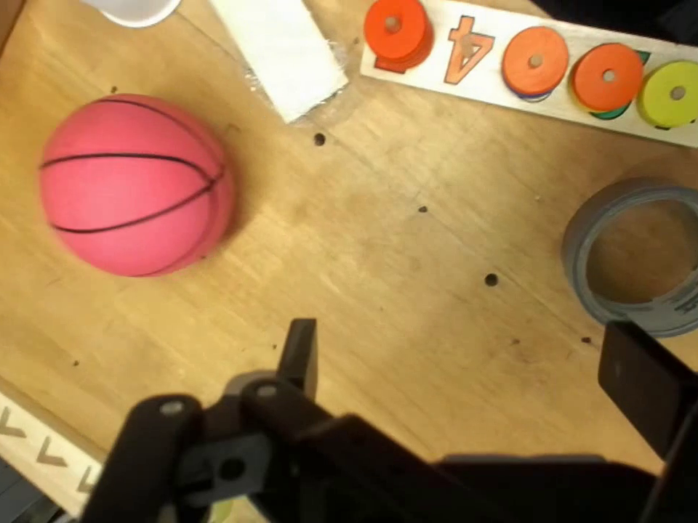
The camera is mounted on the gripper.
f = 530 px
Find the depth of the peg board at (558, 104). A rough figure will do. Use a full sentence.

In camera coordinates, the peg board at (558, 104) has a depth of 0.33 meters.

i need the depth for the spot at (339, 433)
A rough figure will do. Use a full sentence.

The camera is separated from the spot at (339, 433) by 0.09 meters.

0.97 meters: is the spot at (55, 65) farther than that from the camera?

No.

